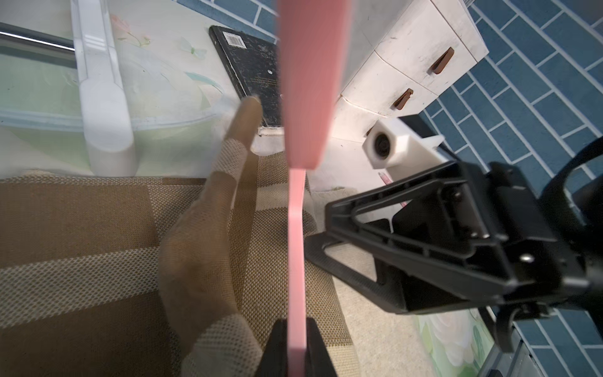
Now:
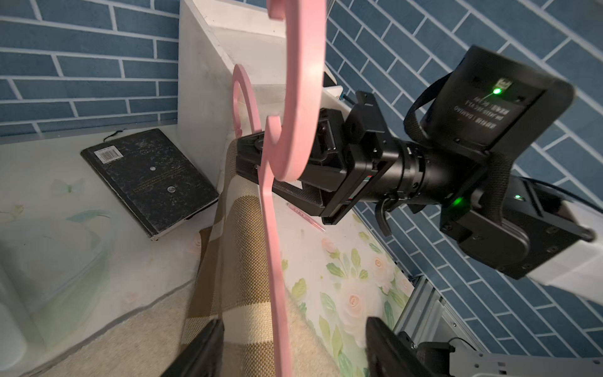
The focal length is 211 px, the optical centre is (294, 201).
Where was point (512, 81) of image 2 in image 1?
moved
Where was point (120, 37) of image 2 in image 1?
out of view
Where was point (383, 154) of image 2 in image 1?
moved
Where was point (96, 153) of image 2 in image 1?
[224, 33]
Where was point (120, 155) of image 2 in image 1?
[243, 46]
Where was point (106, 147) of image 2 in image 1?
[234, 34]
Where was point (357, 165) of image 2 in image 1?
moved
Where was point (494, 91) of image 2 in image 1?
moved
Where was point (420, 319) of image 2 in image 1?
[511, 368]
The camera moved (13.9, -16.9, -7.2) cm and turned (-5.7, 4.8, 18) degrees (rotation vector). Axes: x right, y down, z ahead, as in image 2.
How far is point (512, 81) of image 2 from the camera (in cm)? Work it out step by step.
Match in image 1: it moved, so can't triangulate
Depth ≈ 12.9 cm
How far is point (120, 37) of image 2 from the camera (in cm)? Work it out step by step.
Match in image 1: out of view, so can't triangulate
Depth ≈ 39.2 cm
